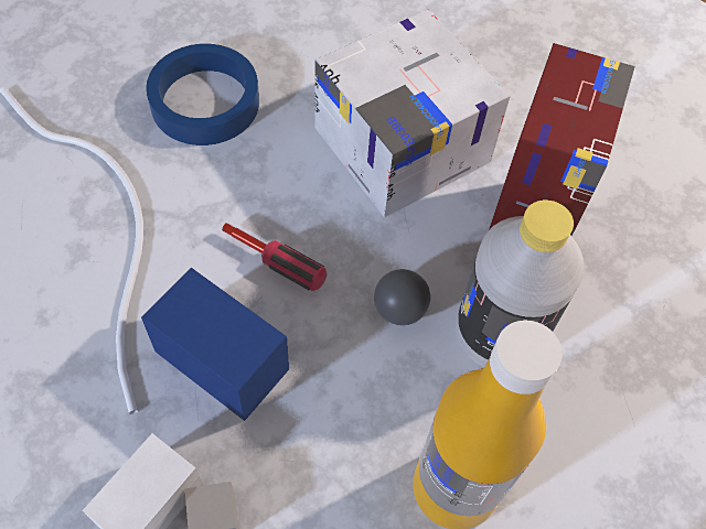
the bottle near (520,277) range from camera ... 52.9 centimeters.
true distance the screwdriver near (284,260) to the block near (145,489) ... 20.2 centimeters.
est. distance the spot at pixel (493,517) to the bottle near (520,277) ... 17.1 centimeters.
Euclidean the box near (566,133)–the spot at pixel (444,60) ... 16.8 centimeters.
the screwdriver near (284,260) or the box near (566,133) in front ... The box.
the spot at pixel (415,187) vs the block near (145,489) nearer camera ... The block near (145,489).
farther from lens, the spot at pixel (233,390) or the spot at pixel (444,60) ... The spot at pixel (444,60).
